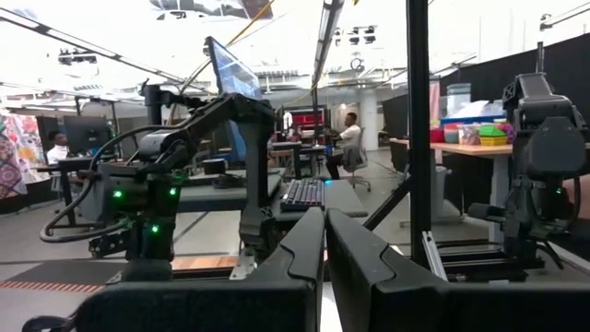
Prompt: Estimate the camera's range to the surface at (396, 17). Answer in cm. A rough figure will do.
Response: 456 centimetres.

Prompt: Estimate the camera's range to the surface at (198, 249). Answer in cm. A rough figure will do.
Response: 304 centimetres.

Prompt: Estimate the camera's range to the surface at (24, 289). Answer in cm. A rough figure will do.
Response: 244 centimetres.

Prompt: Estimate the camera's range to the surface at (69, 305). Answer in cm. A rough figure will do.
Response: 216 centimetres.

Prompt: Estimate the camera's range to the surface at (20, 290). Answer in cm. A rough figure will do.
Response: 242 centimetres.

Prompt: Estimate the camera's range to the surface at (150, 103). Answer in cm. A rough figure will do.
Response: 106 centimetres.

